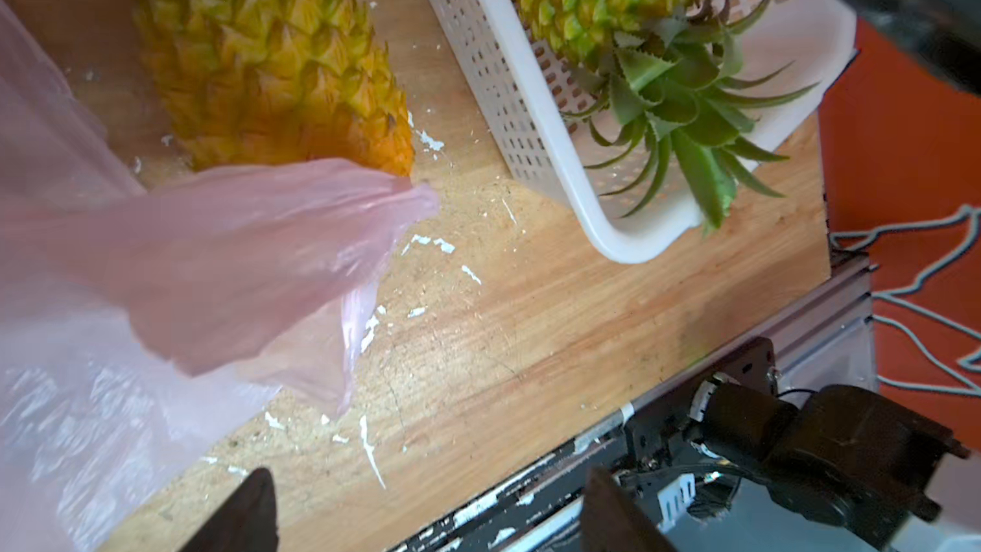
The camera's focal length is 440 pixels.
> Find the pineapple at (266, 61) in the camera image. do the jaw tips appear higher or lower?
Lower
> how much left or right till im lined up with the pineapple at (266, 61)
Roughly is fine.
6cm left
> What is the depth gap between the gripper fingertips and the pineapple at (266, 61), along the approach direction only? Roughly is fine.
11cm
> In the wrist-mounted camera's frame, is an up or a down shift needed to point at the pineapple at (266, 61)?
Up
